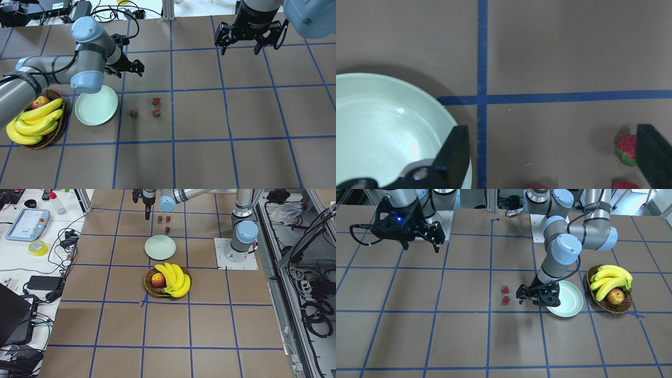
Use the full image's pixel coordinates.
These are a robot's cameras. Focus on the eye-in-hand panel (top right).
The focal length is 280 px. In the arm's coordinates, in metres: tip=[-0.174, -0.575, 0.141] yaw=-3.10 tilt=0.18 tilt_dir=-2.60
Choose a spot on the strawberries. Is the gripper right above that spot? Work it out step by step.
Strawberries: at (627, 149)
Where the gripper would land: (525, 86)
Error right in the image ≈ 0.105 m
Error up in the image ≈ -0.067 m
Image right, in the arm's axes = (cos(yaw), sin(yaw)) = (cos(-3.10), sin(-3.10)) = (-0.999, -0.042)
Image up, in the arm's axes = (-sin(yaw), cos(yaw)) = (0.042, -0.999)
Move = error right × image right + error up × image up = 0.105 × (-0.999, -0.042) + (-0.067) × (0.042, -0.999) = (-0.108, 0.063) m
New position = tip + move = (-0.174, -0.575) + (-0.108, 0.063) = (-0.282, -0.512) m
Distance to move = √((-0.108)² + 0.063²) = 0.125 m
Lined up (within 0.02 m)? 0.125 ≥ 0.02, so no
